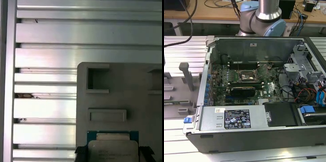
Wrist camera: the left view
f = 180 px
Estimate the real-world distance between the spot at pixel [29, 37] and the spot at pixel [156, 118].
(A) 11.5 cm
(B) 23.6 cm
(B)
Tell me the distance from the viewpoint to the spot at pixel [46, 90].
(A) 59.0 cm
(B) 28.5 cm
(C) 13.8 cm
(B)
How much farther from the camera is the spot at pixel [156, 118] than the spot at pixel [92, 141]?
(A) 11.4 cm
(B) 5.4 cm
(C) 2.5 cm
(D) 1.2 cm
(A)
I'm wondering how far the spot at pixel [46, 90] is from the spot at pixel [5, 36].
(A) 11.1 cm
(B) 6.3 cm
(A)
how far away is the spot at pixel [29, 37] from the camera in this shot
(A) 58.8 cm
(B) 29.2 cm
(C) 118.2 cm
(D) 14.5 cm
(B)
